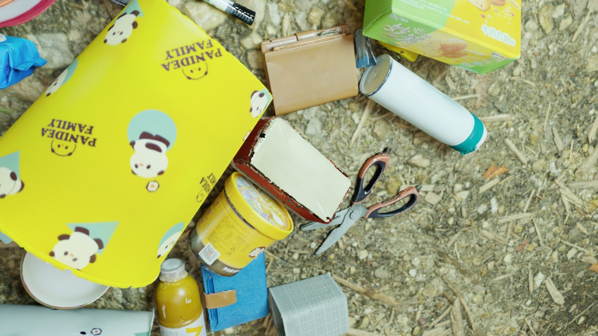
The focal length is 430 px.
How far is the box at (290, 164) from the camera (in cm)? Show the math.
Opposite edges: (249, 134), (341, 203)
Actual size across the line of sight ≈ 16.5 cm
Apparent size = √((341 − 249)² + (203 − 134)²) = 115 px
Distance from the camera = focal length × actual size ÷ apparent size = 430 × 16.5 ÷ 115 = 61.7 cm
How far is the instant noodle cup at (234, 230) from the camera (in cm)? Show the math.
Opposite edges: (267, 194), (210, 270)
Actual size across the line of sight ≈ 13.8 cm
Apparent size = √((267 − 210)² + (270 − 194)²) = 95 px
Distance from the camera = focal length × actual size ÷ apparent size = 430 × 13.8 ÷ 95 = 62.5 cm
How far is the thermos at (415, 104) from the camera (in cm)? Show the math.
Opposite edges: (366, 68), (479, 146)
Actual size across the line of sight ≈ 21.3 cm
Apparent size = √((479 − 366)² + (146 − 68)²) = 137 px
Distance from the camera = focal length × actual size ÷ apparent size = 430 × 21.3 ÷ 137 = 66.9 cm
